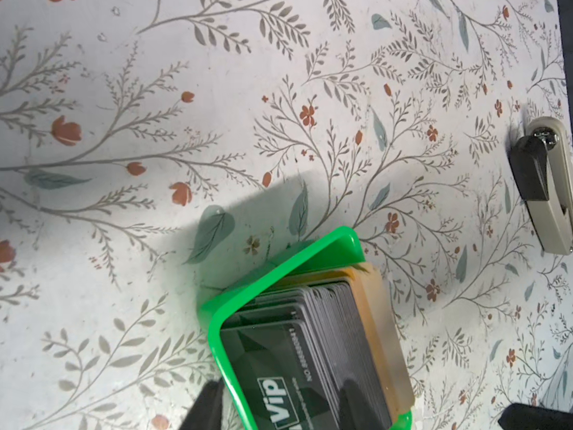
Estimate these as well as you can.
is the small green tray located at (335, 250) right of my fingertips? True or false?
true

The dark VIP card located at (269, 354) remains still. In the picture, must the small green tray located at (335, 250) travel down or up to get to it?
down

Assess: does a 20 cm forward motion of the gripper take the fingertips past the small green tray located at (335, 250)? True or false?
true

